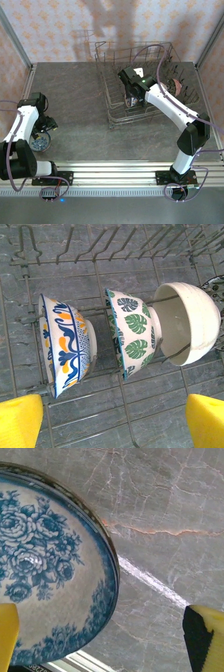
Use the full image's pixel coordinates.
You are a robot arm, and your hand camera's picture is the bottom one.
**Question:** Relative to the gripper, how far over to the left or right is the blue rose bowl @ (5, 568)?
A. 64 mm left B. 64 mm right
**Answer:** A. 64 mm left

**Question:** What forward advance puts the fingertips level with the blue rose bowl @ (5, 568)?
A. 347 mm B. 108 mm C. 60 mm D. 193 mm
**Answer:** C. 60 mm

